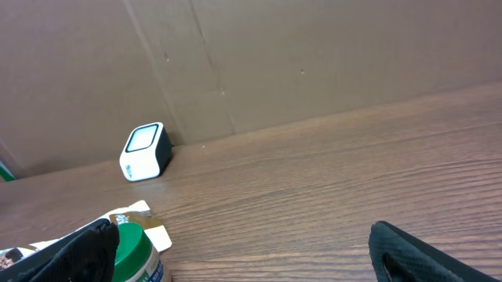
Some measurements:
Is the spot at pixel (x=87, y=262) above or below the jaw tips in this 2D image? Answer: below
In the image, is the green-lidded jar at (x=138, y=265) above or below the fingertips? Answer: below
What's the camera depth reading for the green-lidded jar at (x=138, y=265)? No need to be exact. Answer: approximately 10 inches
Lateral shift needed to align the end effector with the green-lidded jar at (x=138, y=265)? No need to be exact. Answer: left 4 inches
